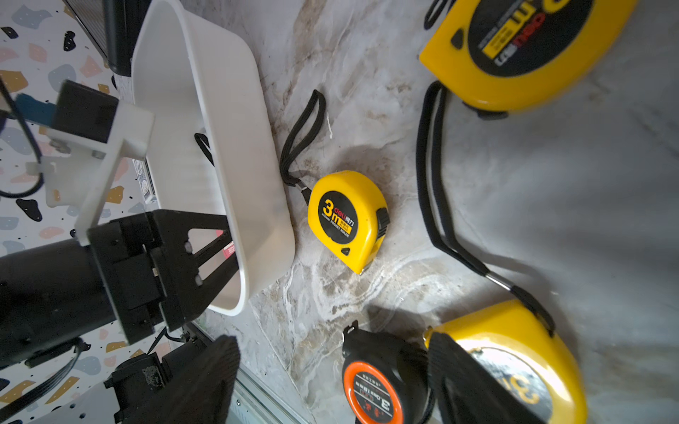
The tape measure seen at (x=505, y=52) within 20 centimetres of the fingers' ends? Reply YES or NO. YES
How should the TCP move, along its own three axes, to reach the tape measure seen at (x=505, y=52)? right 6.3 centimetres, up 9.7 centimetres, forward 4.2 centimetres
